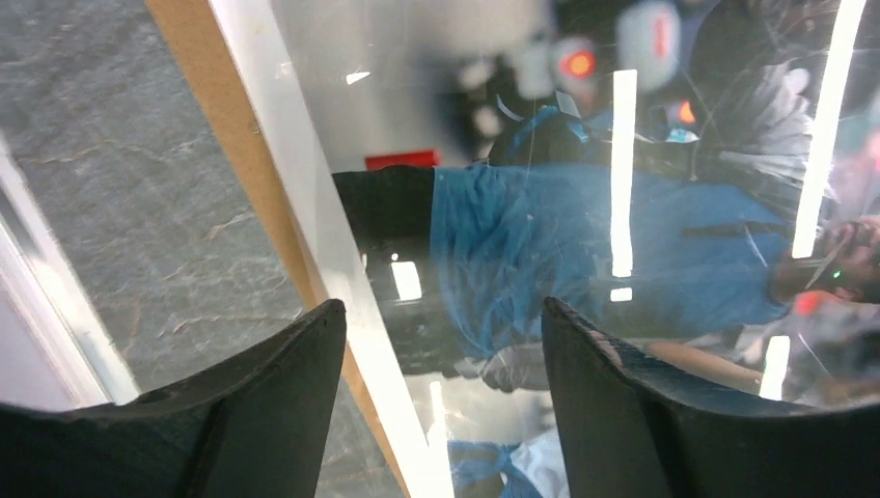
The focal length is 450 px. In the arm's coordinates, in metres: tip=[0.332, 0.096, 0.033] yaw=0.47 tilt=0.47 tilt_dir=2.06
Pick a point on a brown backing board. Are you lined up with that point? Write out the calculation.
Brown backing board: pixel (212, 84)
Spot straight below the gripper: (442, 281)
Offset right in the image ≈ -0.068 m
Offset up in the image ≈ 0.069 m
Image right, in the arm's axes = (cos(yaw), sin(yaw)) = (cos(0.47), sin(0.47)) = (0.892, 0.453)
Image up, in the arm's axes = (-sin(yaw), cos(yaw)) = (-0.453, 0.892)
Move = offset right · image right + offset up · image up = -0.068 · (0.892, 0.453) + 0.069 · (-0.453, 0.892) = (-0.092, 0.031) m
Goal = tip + move = (0.332, 0.096) + (-0.092, 0.031) = (0.240, 0.127) m
Length of the move = √((-0.092)² + 0.031²) = 0.097 m
Lined up (within 0.02 m)? 0.097 ≥ 0.02, so no
